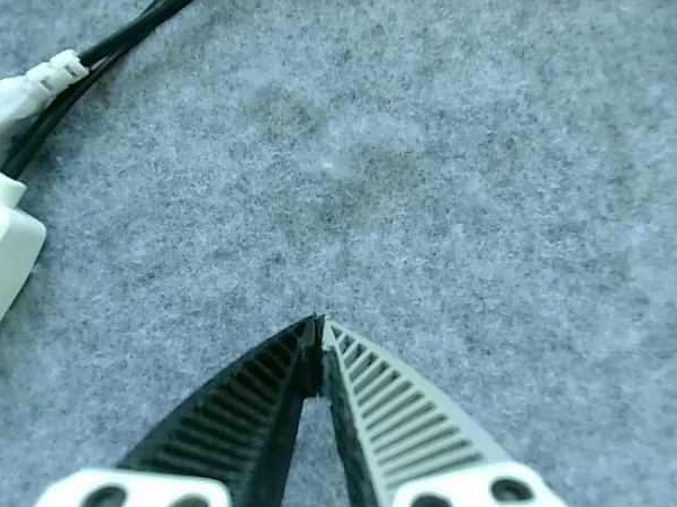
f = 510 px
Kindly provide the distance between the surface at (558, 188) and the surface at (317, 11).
approximately 7.8cm

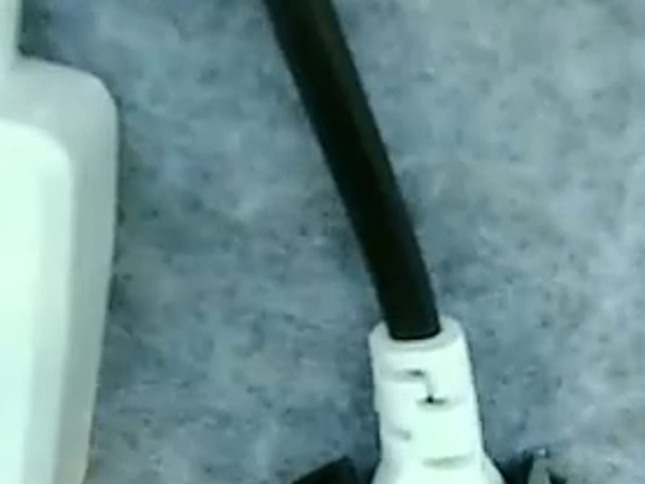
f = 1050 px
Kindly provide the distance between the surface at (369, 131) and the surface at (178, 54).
approximately 1.8cm

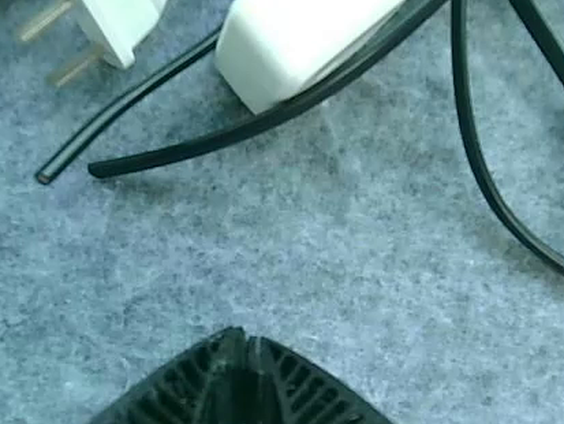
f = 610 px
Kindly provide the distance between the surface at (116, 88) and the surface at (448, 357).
approximately 10.5cm

